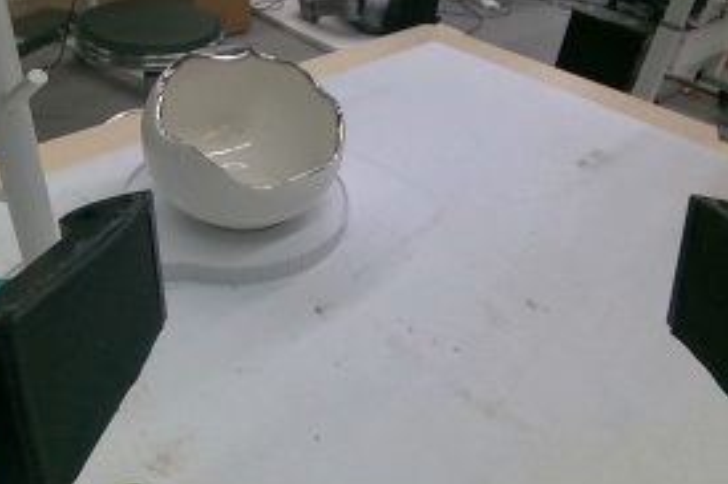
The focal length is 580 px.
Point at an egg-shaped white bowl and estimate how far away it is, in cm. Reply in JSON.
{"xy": [243, 118], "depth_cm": 43.5}
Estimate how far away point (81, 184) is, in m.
0.452
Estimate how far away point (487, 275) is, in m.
0.415
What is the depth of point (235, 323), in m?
0.351
